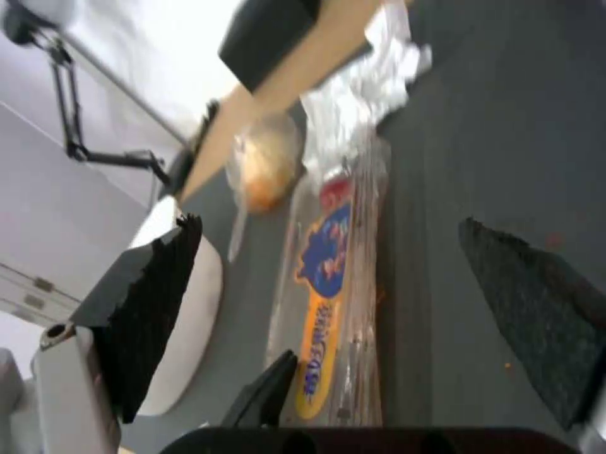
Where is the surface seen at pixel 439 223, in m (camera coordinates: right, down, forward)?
(0.097, -0.002, 0.220)

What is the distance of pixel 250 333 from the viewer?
0.330 m

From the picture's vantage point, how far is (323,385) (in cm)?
19.9

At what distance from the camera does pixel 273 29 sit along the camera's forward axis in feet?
1.953

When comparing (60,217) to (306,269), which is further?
(60,217)

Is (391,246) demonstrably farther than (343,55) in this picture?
No

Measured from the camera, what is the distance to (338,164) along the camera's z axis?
0.290 m

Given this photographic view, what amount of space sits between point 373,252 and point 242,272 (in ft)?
0.708

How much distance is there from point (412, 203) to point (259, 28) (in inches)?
18.97

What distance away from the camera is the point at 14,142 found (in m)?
1.030

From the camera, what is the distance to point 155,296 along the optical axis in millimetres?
93

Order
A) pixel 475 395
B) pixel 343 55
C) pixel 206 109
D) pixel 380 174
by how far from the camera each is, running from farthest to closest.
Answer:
1. pixel 206 109
2. pixel 343 55
3. pixel 380 174
4. pixel 475 395

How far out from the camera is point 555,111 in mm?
191

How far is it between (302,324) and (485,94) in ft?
0.635

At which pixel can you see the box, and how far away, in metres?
(335,277), 0.228 metres

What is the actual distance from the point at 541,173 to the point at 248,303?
0.935 feet

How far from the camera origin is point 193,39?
2.605 ft

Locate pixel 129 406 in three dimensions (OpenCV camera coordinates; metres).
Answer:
(-0.046, 0.035, 0.079)
